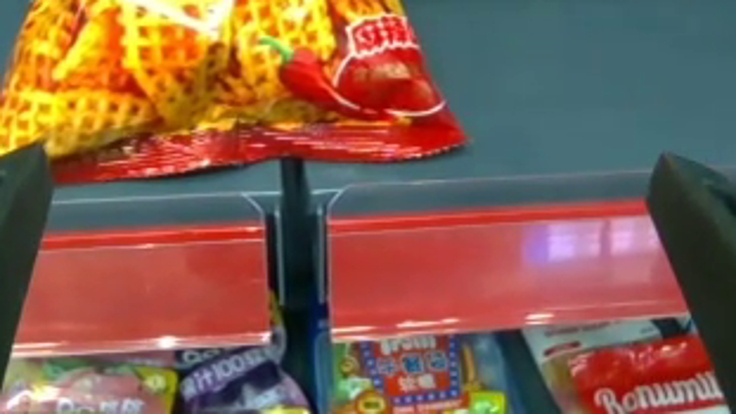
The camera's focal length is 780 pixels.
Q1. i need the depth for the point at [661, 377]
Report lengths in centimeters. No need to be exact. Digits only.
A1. 62

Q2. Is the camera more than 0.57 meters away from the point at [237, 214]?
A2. Nope.

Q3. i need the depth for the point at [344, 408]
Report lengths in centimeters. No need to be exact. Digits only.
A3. 58

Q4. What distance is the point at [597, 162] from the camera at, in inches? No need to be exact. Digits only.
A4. 10

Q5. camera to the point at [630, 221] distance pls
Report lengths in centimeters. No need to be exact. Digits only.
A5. 24

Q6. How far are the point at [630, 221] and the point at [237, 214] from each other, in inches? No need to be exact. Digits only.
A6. 5

